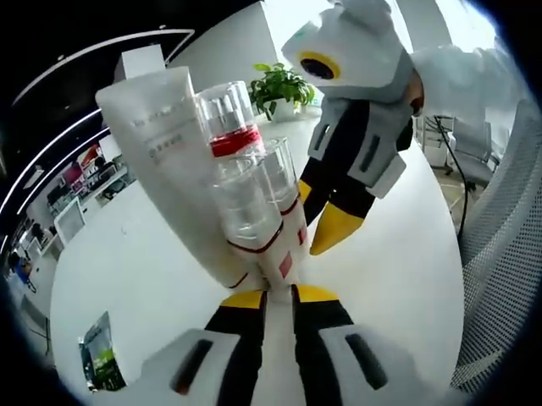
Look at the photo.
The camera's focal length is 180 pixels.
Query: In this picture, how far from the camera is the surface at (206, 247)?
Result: 103 millimeters
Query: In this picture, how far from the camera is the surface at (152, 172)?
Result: 71 millimeters
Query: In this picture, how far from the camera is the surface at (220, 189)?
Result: 76 millimeters
